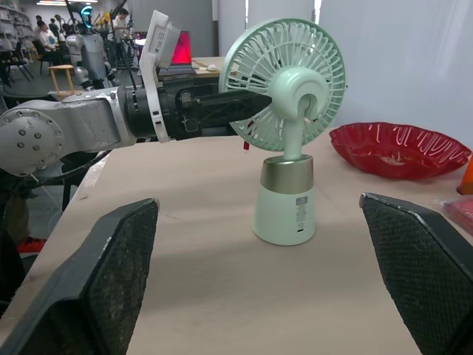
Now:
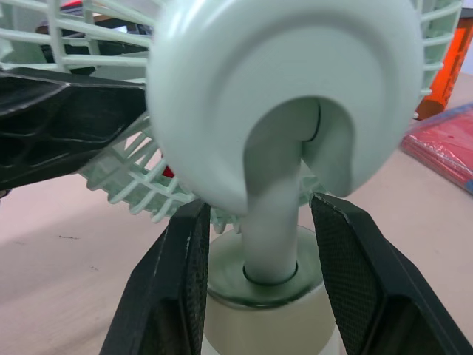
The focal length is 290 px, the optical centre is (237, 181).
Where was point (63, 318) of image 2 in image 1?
[165, 252]
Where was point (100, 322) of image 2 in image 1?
[190, 260]
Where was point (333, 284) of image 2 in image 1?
on the gripper
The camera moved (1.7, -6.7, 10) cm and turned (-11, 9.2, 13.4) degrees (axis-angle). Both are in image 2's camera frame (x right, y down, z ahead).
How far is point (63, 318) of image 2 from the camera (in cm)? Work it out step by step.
Same point in image 1: (165, 252)
Lens distortion: small
Without the rotation = (165, 252) rotated by (11, -9.2, -13.4) degrees = (129, 218)
Shift in y = 218 - 318 = -100 px
Pixels from centre = 218 - 181 = 37 px
Depth = (focal length · move down - pixels from centre · move ahead) / shift = (290 · (-6.7) - 37 · 10) / (-100) = (-1943 - 370) / (-100) = -2313 / (-100) = 23.1 cm
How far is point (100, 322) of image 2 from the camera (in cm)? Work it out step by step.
Same point in image 1: (190, 260)
Lens distortion: small
Without the rotation = (190, 260) rotated by (11, -9.2, -13.4) degrees = (157, 219)
Shift in y = 219 - 322 = -103 px
Pixels from centre = 219 - 181 = 38 px
Depth = (focal length · move down - pixels from centre · move ahead) / shift = (290 · (-6.7) - 38 · 10) / (-103) = (-1943 - 380) / (-103) = -2323 / (-103) = 22.6 cm
